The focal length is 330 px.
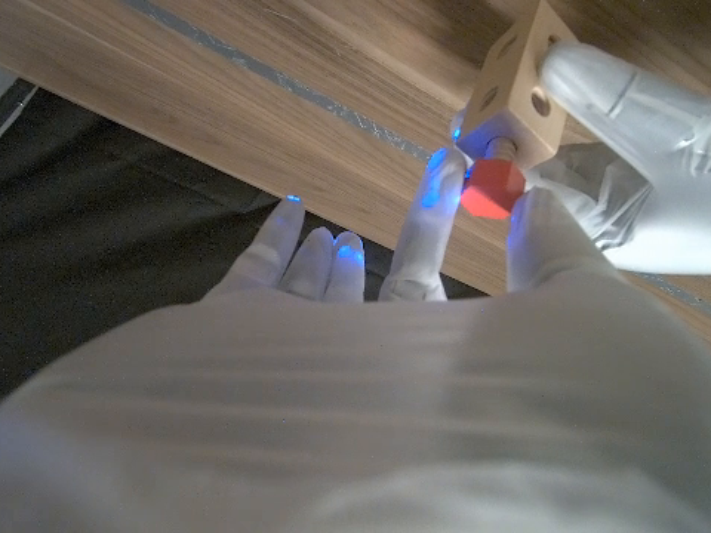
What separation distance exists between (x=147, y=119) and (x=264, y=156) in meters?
0.174

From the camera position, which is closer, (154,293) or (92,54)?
(92,54)

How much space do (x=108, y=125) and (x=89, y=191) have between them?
0.103m

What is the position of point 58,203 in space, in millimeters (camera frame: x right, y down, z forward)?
(-432, -84, 495)

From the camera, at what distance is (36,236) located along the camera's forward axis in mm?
480

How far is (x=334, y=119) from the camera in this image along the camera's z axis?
1.237 ft

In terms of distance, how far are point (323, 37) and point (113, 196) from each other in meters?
0.415

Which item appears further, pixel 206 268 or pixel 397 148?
pixel 206 268

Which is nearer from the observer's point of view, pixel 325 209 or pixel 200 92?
pixel 200 92

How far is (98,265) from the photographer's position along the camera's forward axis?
0.494 m

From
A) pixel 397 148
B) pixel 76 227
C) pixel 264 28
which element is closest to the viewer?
pixel 264 28

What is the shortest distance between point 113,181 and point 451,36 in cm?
51.6

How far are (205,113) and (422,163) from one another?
0.939 feet

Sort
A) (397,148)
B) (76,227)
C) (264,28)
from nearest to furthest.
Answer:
(264,28)
(397,148)
(76,227)

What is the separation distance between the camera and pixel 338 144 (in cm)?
41.3

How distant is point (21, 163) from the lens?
492 mm

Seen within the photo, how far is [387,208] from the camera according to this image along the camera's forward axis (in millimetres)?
506

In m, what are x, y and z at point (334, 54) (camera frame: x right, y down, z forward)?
(-0.019, -0.178, 0.308)

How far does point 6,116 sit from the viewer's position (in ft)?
1.645

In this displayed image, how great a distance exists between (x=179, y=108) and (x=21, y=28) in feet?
0.577

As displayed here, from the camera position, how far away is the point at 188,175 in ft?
1.796

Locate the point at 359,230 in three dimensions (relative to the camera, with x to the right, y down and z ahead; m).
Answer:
(0.007, -0.059, 0.594)

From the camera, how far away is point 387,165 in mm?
420
